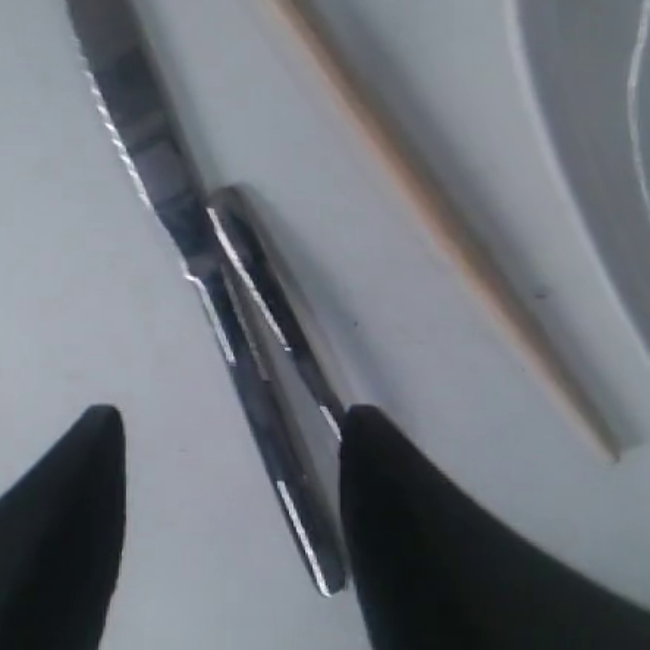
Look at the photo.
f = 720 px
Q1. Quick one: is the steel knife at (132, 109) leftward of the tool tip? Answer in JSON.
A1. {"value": true}

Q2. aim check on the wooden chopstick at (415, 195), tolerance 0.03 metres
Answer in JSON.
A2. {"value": false}

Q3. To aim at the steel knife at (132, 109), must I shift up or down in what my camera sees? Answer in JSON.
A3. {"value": "up"}

